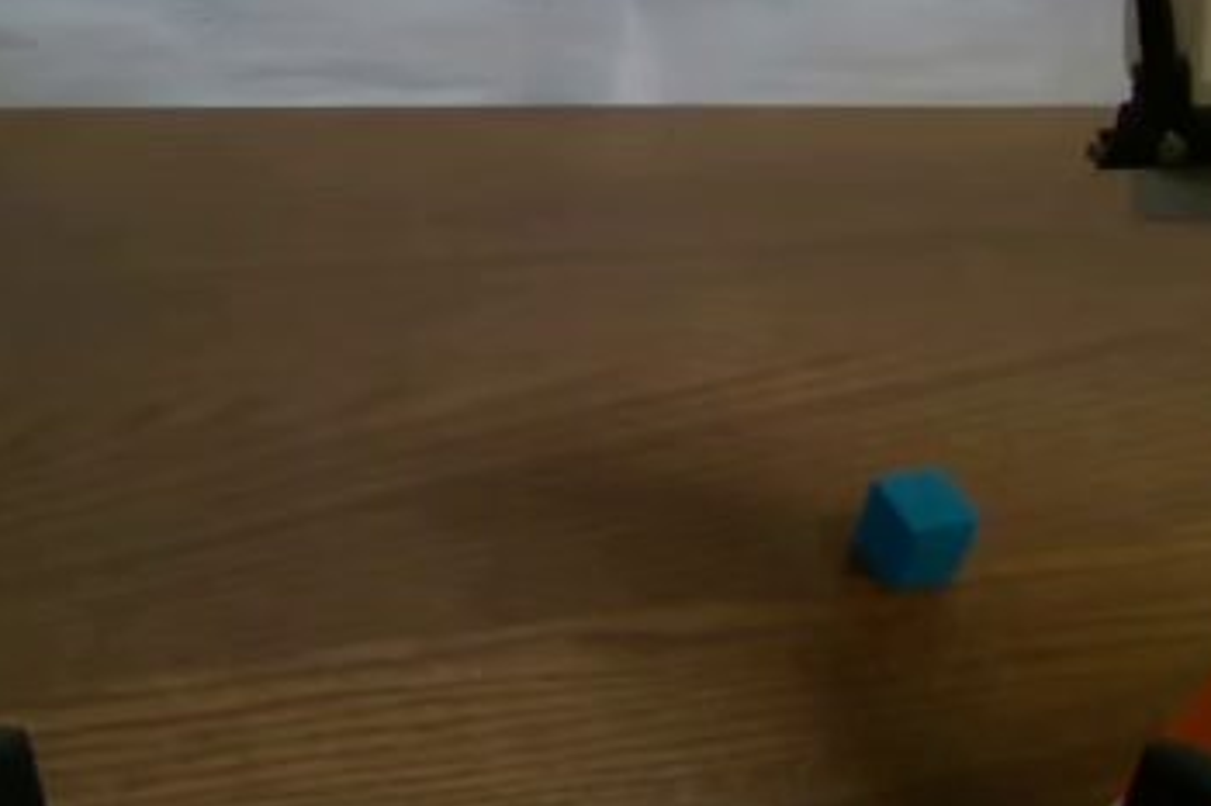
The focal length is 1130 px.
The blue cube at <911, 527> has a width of 4 cm.
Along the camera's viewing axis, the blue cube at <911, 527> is 35 cm out.
